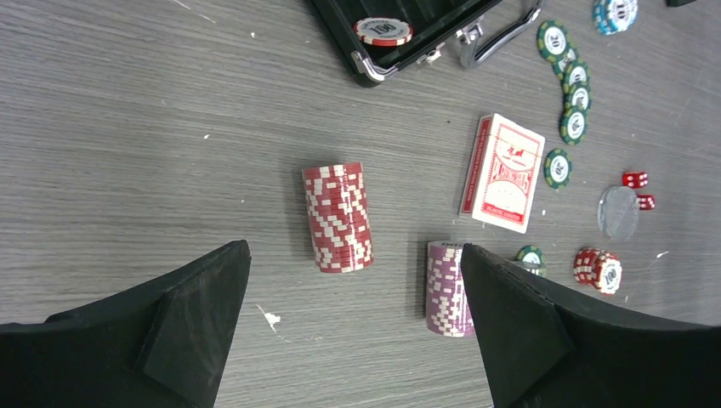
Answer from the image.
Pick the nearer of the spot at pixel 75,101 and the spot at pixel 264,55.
The spot at pixel 75,101.
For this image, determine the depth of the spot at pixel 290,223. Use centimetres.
25.4 centimeters.
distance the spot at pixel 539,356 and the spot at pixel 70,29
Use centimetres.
26.1 centimeters.
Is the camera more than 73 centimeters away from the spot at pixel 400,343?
No.
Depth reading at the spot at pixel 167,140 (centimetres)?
21.8 centimeters.
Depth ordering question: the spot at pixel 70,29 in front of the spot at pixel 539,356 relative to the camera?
No.
